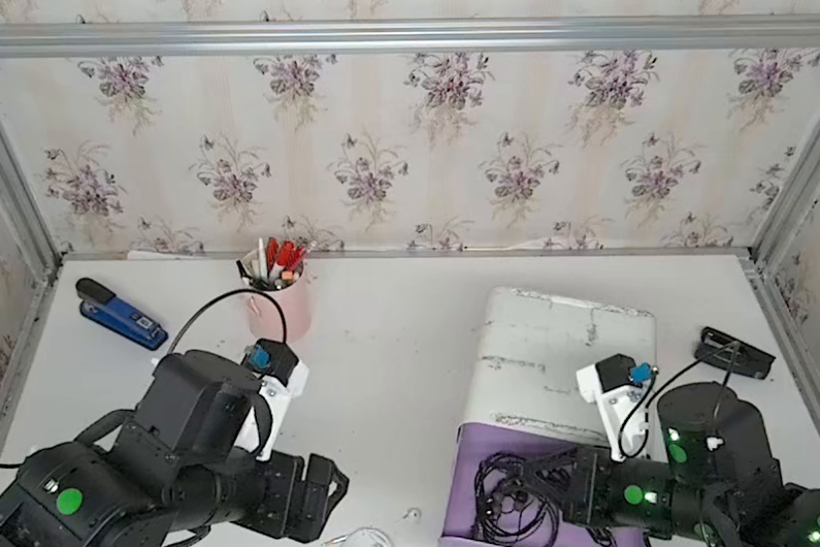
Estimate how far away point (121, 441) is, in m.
0.491
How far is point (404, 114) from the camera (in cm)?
108.8
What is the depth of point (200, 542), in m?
0.571
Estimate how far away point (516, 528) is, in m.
0.716
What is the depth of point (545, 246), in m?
1.271
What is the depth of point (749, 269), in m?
1.247
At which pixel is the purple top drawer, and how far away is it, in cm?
(492, 514), 77.0 cm
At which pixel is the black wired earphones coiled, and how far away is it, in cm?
(602, 537), 76.7 cm
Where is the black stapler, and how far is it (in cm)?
(715, 346), 109.3 cm
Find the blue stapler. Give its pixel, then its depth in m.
(100, 306), 1.115 m
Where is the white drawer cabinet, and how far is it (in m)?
(531, 349), 0.824 m
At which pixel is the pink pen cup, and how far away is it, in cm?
(295, 299), 105.1 cm
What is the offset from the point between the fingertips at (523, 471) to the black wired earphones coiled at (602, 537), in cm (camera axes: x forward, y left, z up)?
5.0, -9.0, -7.7
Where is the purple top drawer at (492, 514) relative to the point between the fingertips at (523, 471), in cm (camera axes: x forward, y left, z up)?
5.3, 2.2, -5.4
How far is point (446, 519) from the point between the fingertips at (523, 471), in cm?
9.6
